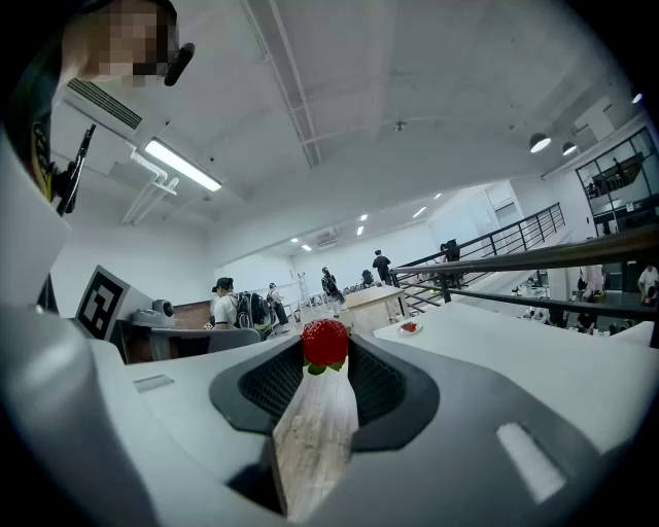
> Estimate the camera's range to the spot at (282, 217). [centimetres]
292.9 cm
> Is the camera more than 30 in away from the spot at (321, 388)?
yes
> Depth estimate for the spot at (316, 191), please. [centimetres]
288.2 cm
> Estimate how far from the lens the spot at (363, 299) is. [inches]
87.8 in
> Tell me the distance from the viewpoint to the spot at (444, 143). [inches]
100.8 in
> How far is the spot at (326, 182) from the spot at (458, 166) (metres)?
3.032 m
